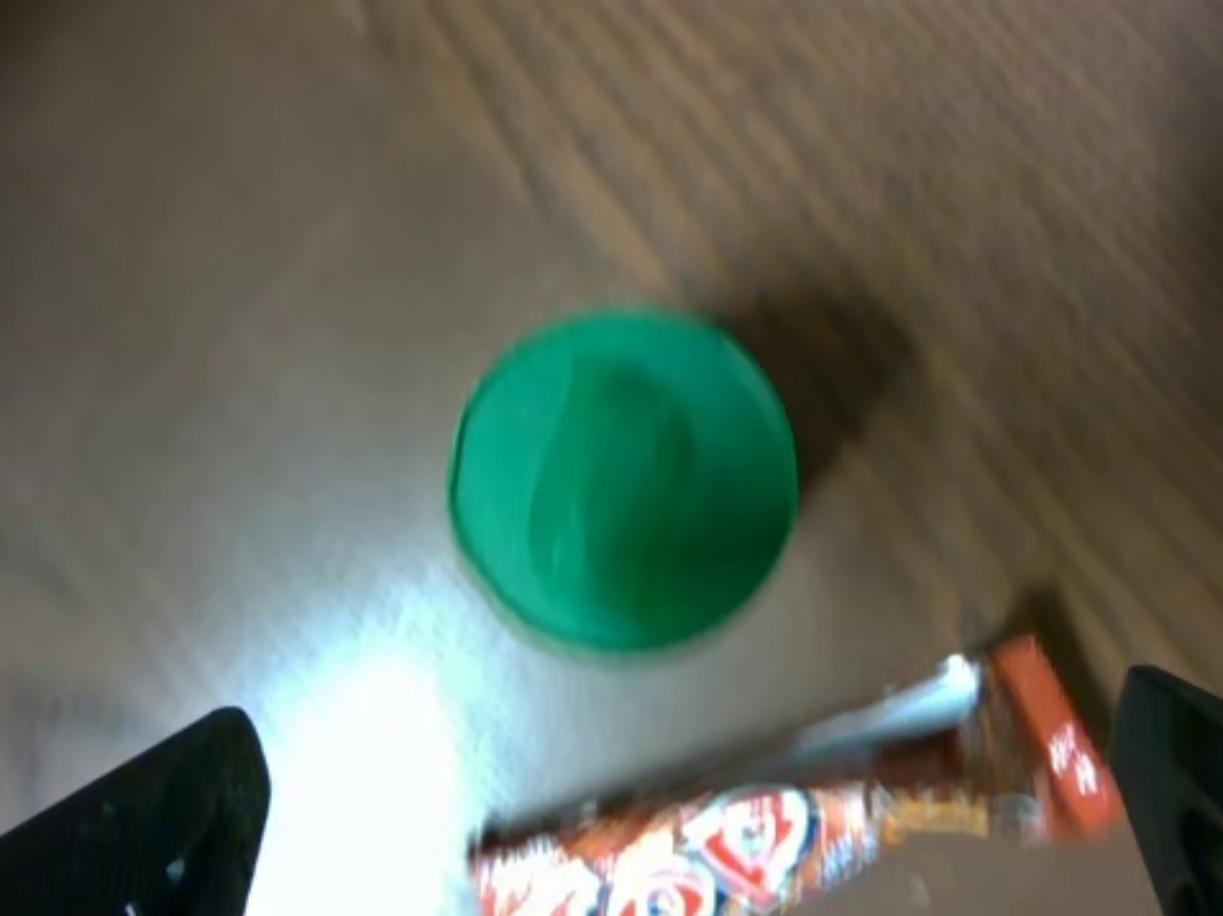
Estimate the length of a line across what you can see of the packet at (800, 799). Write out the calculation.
Actual size ≈ 16.0 cm
Endpoints: (476, 883), (1081, 728)
Size in the image = √((1081 - 476)² + (883 - 728)²) = 625 px
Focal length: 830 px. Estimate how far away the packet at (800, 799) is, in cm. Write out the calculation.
Depth = focal length · actual size / size in the image = 830 · 16.0 / 625 = 21.2 cm
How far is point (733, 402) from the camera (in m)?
0.150
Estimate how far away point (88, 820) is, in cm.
6.4
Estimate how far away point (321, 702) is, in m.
0.244
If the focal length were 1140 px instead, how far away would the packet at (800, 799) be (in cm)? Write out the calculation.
Depth = focal length · actual size / size in the image = 1140 · 16.0 / 625 = 29.2 cm
